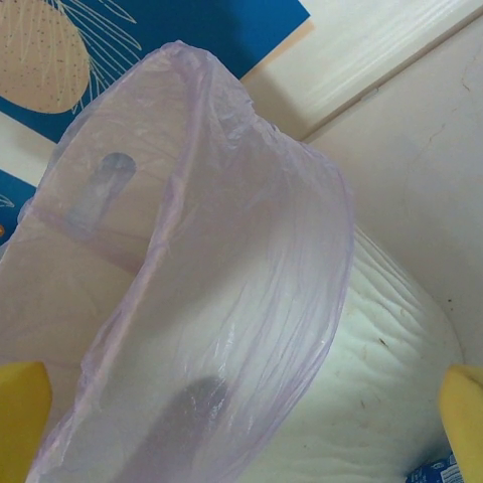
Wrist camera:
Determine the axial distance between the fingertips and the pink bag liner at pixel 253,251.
2.0 inches
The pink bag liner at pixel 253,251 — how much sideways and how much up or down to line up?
right: 0.1 inches / up: 0.4 inches
